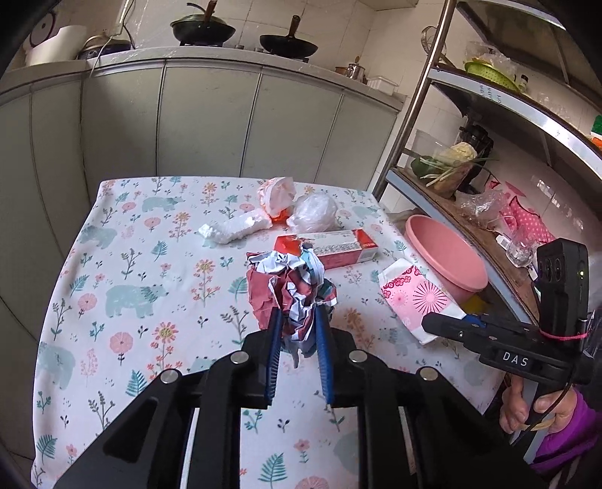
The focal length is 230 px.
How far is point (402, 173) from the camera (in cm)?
64.3
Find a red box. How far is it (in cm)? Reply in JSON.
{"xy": [327, 246], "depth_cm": 27.0}
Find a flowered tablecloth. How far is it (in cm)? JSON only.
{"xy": [124, 263], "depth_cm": 19.4}
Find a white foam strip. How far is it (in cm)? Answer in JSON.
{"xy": [235, 228], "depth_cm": 26.5}
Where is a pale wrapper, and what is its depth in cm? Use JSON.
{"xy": [277, 196], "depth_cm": 27.3}
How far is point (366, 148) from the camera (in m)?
1.128
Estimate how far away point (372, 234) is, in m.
0.372
